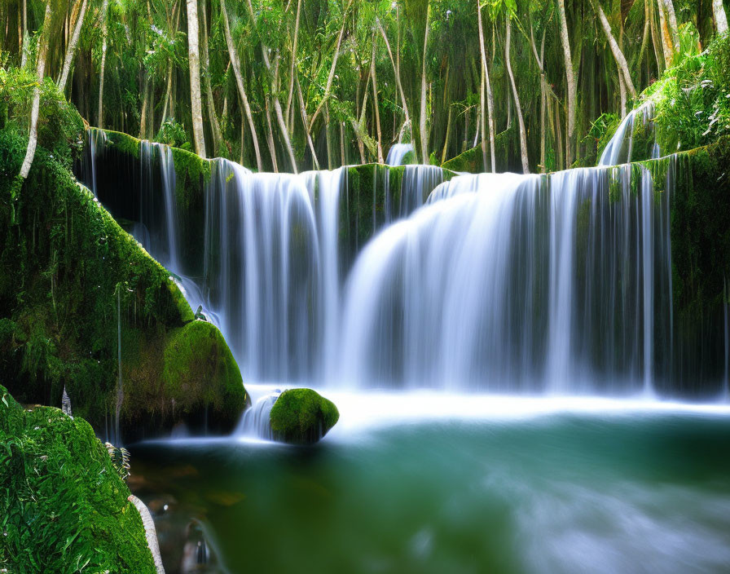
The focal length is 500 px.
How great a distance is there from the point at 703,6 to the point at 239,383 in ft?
37.3

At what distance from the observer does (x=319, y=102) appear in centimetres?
1596

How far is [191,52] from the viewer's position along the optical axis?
10711mm

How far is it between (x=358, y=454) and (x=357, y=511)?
1161 mm

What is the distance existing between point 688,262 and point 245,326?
6719mm

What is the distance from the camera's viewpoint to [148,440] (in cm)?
504

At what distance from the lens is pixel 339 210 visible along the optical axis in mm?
8953

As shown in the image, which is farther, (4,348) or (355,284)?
(355,284)

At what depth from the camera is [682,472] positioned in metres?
4.59

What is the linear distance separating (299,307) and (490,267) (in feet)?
10.6

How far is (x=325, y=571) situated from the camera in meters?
3.04

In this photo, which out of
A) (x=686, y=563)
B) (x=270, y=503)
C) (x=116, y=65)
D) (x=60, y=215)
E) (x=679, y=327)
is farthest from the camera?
(x=116, y=65)

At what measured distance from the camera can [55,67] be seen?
9641 mm

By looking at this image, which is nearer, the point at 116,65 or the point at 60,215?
the point at 60,215

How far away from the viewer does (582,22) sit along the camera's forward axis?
1296 centimetres

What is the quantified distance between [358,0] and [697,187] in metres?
11.2

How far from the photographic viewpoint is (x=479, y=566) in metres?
3.11

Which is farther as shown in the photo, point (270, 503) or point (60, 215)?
point (60, 215)

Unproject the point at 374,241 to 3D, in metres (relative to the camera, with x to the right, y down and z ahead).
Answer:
(0.17, -0.80, 8.84)

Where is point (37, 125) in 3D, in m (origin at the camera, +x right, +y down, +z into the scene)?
(-3.36, -1.66, 5.12)

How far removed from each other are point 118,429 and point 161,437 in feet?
1.37

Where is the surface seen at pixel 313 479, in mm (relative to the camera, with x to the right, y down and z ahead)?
(-446, 1663, 4312)

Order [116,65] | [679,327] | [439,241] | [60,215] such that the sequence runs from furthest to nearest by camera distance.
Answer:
[116,65], [439,241], [679,327], [60,215]
